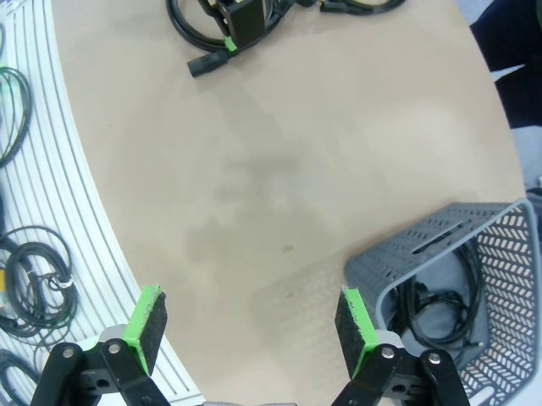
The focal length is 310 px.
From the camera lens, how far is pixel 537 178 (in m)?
1.321

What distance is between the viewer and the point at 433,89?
1.186 feet

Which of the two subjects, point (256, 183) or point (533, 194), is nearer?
point (256, 183)

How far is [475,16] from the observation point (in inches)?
48.24

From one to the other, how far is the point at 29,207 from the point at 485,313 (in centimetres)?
84.2

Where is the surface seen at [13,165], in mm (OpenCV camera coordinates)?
(-518, -90, 461)

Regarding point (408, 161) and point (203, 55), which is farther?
point (408, 161)

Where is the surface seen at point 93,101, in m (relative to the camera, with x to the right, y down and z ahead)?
(-0.225, -0.137, 0.329)

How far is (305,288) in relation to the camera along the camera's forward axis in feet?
1.215

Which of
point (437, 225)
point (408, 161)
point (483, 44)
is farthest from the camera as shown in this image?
point (483, 44)

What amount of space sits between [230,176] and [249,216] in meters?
0.052

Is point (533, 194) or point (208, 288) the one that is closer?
point (208, 288)

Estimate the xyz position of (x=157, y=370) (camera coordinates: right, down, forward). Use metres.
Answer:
(-0.222, 0.311, 0.515)

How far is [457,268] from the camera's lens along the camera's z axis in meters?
0.382

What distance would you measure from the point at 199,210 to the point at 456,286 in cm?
37.4

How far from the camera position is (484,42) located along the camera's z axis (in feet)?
1.908

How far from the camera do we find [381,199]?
14.51 inches

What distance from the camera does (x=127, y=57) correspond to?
327 mm

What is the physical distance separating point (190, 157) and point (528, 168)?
1.851 m

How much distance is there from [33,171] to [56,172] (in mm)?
62

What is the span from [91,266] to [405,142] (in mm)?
549

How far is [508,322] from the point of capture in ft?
1.129

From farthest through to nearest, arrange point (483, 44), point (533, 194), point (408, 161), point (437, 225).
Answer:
point (533, 194) > point (483, 44) > point (408, 161) > point (437, 225)
